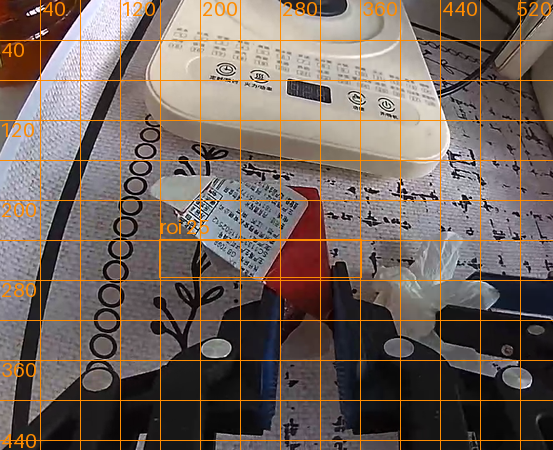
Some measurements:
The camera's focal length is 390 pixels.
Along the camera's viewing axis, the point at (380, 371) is 0.078 meters out.
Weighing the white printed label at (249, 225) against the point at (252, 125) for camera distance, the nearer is the white printed label at (249, 225).
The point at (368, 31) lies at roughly 0.239 meters from the camera.
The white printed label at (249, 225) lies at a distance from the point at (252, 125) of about 0.079 meters.
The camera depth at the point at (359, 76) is 0.209 meters.
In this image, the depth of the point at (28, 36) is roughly 0.163 meters.
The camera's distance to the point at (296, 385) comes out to 0.149 meters.
